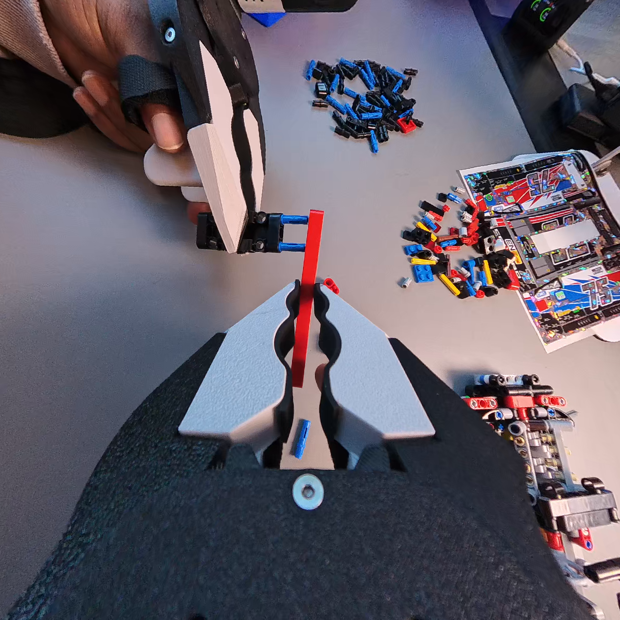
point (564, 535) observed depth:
187 mm.
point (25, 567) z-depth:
134 mm.
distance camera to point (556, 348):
248 mm.
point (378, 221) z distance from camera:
242 mm.
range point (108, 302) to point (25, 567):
144 mm.
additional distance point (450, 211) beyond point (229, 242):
110 mm.
